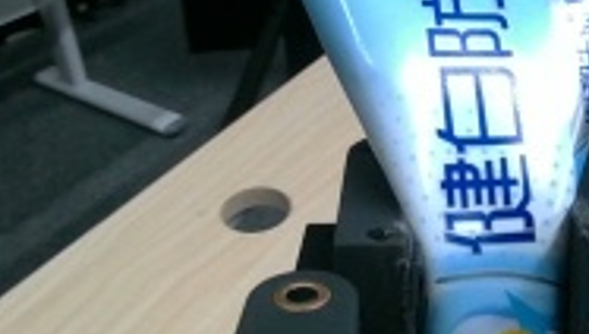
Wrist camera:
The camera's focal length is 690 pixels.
### Measure the light wooden table at [133, 285] to the blue toothpaste tube at [483, 80], straight line.
40.1 cm

### Measure pixel [168, 149] to pixel [303, 102], straight line.
117.2 cm

### Measure pixel [480, 178] to pixel [168, 288], straight line.
39.1 cm

### Measure pixel [527, 269] to pixel [118, 80], straight line.
204.7 cm

### Distance from camera: which is greater, pixel [168, 149] or the blue toothpaste tube at [483, 80]?
Pixel [168, 149]

